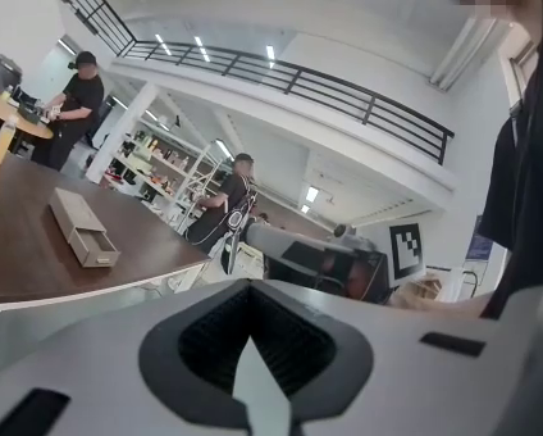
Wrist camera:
### Out of the spot at pixel [319, 91] and the spot at pixel [270, 326], which is closer in?
the spot at pixel [270, 326]

### What's the distance from my viewpoint to the spot at pixel [232, 132] (feet)?
approx. 13.0 ft

### Which one is closer up, the spot at pixel [159, 319] or the spot at pixel [140, 68]?
the spot at pixel [159, 319]

### Camera distance of the spot at pixel [94, 35] (feet)?
approx. 7.0 ft

### What's the camera's distance to the spot at pixel [287, 112] (feet)?
approx. 8.1 ft

